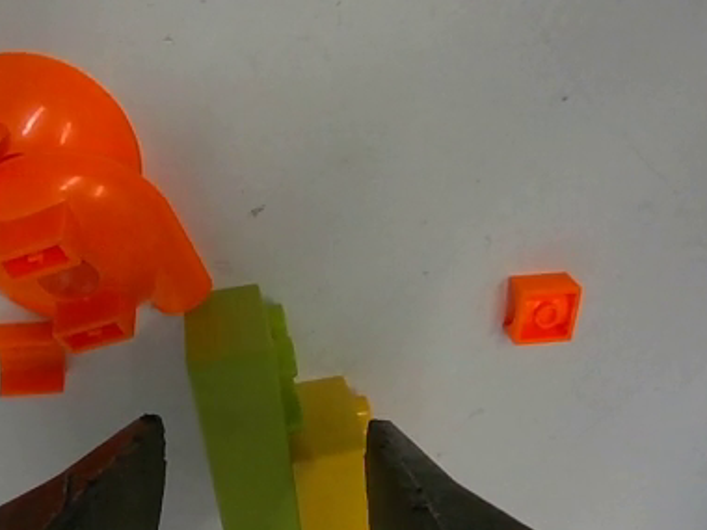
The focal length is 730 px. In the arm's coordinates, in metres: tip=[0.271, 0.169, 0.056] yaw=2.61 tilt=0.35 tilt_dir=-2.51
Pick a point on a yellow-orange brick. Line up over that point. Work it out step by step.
Yellow-orange brick: at (333, 516)
Where the gripper would land: (256, 395)
Offset right in the image ≈ 0.019 m
Offset up in the image ≈ -0.039 m
Image right, in the arm's axes = (cos(yaw), sin(yaw)) = (cos(2.61), sin(2.61)) = (-0.862, 0.507)
Image up, in the arm's axes = (-sin(yaw), cos(yaw)) = (-0.507, -0.862)
Move = offset right × image right + offset up × image up = 0.019 × (-0.862, 0.507) + (-0.039) × (-0.507, -0.862) = (0.003, 0.043) m
Target = tip + move = (0.271, 0.169) + (0.003, 0.043) = (0.274, 0.212) m
Length of the move = √(0.003² + 0.043²) = 0.043 m
Already lined up (within 0.02 m)? 0.043 ≥ 0.02, so no
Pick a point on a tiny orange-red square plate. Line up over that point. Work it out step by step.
Tiny orange-red square plate: at (544, 307)
Where the gripper would land: (256, 395)
Offset right in the image ≈ 0.077 m
Offset up in the image ≈ 0.003 m
Image right, in the arm's axes = (cos(yaw), sin(yaw)) = (cos(2.61), sin(2.61)) = (-0.862, 0.507)
Image up, in the arm's axes = (-sin(yaw), cos(yaw)) = (-0.507, -0.862)
Move = offset right × image right + offset up × image up = 0.077 × (-0.862, 0.507) + 0.003 × (-0.507, -0.862) = (-0.068, 0.036) m
Target = tip + move = (0.271, 0.169) + (-0.068, 0.036) = (0.203, 0.205) m
Length of the move = √((-0.068)² + 0.036²) = 0.077 m
Already lined up (within 0.02 m)? 0.077 ≥ 0.02, so no
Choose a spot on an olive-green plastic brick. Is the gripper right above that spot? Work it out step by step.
Olive-green plastic brick: at (246, 430)
Where the gripper would land: (256, 395)
Offset right in the image ≈ -0.002 m
Offset up in the image ≈ -0.010 m
Image right, in the arm's axes = (cos(yaw), sin(yaw)) = (cos(2.61), sin(2.61)) = (-0.862, 0.507)
Image up, in the arm's axes = (-sin(yaw), cos(yaw)) = (-0.507, -0.862)
Move = offset right × image right + offset up × image up = -0.002 × (-0.862, 0.507) + (-0.010) × (-0.507, -0.862) = (0.007, 0.008) m
Target = tip + move = (0.271, 0.169) + (0.007, 0.008) = (0.278, 0.177) m
Length of the move = √(0.007² + 0.008²) = 0.011 m
Lined up (within 0.02 m)? 0.011 < 0.02, so yes
